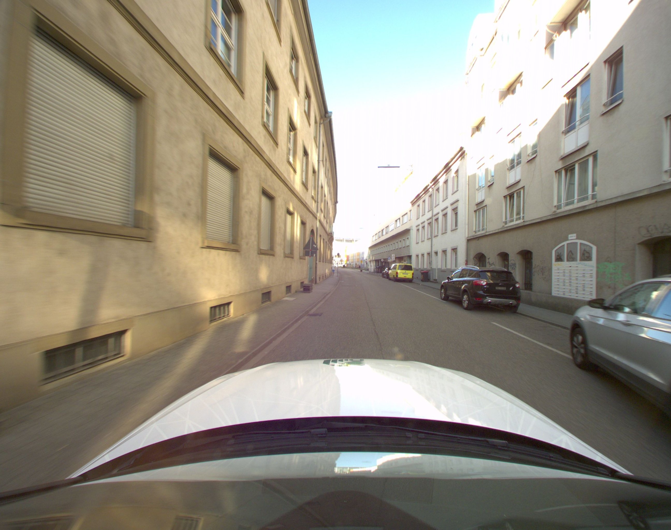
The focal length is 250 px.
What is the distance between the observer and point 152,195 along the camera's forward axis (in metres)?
4.07

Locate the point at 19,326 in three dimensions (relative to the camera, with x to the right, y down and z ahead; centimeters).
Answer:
(-326, 63, 255)

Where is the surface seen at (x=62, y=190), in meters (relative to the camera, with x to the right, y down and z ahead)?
(-3.37, -0.87, 3.04)

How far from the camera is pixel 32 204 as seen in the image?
2636 mm

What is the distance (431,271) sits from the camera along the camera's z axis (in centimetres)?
2478

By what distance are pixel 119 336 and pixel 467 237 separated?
59.0 feet

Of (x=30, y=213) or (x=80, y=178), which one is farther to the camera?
(x=80, y=178)

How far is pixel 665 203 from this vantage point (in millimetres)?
5988

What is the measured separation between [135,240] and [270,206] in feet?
20.3

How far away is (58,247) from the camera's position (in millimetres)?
2875

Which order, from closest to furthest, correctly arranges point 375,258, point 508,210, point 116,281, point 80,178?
point 80,178
point 116,281
point 508,210
point 375,258

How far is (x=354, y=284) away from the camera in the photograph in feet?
64.9

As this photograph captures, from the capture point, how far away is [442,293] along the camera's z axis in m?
12.4

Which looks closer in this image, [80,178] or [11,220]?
[11,220]

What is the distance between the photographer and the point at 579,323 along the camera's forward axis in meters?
4.01

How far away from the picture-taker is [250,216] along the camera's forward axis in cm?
757

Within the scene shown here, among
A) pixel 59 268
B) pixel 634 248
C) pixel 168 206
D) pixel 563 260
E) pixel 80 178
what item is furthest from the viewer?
pixel 563 260

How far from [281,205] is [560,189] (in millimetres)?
10766

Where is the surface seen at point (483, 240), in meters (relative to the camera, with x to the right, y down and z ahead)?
(8.55, -1.36, 14.93)

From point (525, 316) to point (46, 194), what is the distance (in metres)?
11.7

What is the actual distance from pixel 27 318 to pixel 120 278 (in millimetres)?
1068

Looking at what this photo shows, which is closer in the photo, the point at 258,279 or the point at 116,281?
the point at 116,281

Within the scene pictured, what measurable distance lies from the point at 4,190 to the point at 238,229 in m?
4.48
